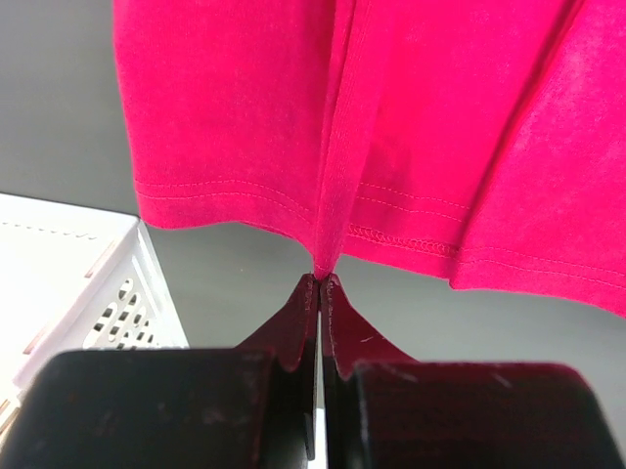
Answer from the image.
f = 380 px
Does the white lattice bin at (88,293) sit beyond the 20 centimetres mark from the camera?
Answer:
No.
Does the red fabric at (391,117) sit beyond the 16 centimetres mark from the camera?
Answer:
No.
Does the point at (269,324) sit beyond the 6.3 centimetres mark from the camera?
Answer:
Yes.
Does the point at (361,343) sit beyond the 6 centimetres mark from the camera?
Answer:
Yes.
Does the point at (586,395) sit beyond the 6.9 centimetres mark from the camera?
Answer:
No.
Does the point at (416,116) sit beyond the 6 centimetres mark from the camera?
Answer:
Yes.
